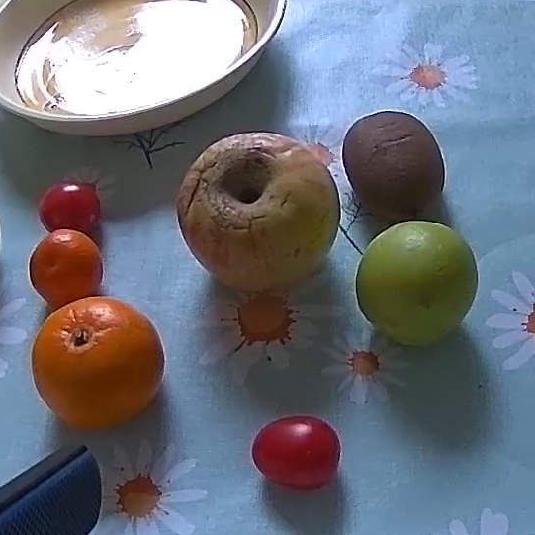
<question>Please state which is smaller in reality, the green apple @ (417,270) or the wrinkled brownish apple @ (258,198).
A: the wrinkled brownish apple
B: the green apple</question>
<answer>B</answer>
<question>Down or up: in the picture, where is the small red tomato @ (297,453) compared with the wrinkled brownish apple @ (258,198)?
A: down
B: up</question>
<answer>A</answer>
<question>To bring the wrinkled brownish apple @ (258,198) to the green apple @ (417,270), should the robot move it toward the left or the right side of the image?
A: left
B: right</question>
<answer>B</answer>
<question>In the camera view, which way is the green apple @ (417,270) from the small red tomato @ (297,453): left or right?
A: left
B: right</question>
<answer>B</answer>
